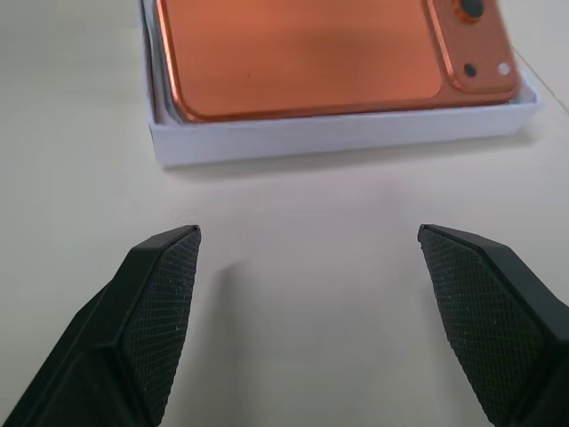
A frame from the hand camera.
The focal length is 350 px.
The actual distance between the spot at pixel (244, 213) and the white box at (347, 133) is close to 5.5 centimeters.
The actual distance between the spot at pixel (528, 150) and the spot at pixel (275, 348) is close to 16.4 centimeters.
The actual distance between the spot at pixel (224, 124) and the spot at pixel (514, 92) is close to 14.0 centimeters.
The actual distance between the spot at pixel (167, 352) and the spot at pixel (163, 149) is close to 7.9 centimeters.
